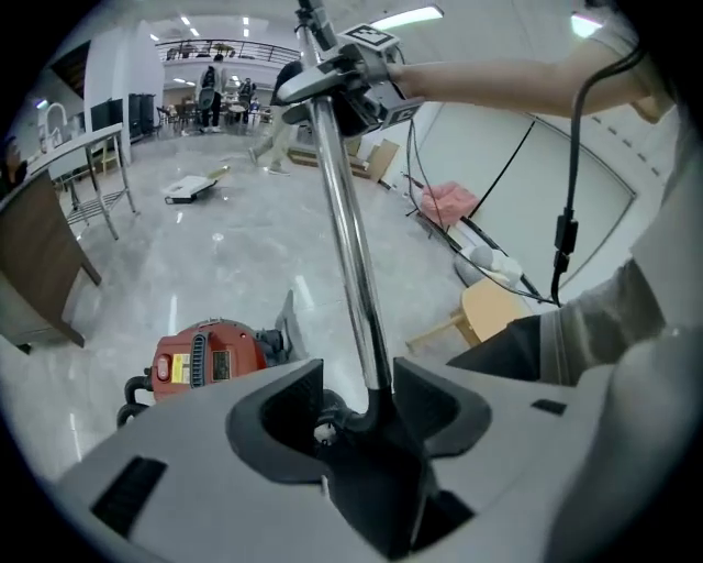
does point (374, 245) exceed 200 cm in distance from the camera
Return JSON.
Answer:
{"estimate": false}
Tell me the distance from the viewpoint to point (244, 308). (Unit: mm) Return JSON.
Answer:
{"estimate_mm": 755}
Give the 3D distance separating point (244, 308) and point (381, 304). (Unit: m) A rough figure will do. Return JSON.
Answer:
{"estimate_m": 0.83}
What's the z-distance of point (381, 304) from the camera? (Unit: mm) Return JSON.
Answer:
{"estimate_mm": 1121}
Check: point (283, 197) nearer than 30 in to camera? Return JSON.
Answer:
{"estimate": false}
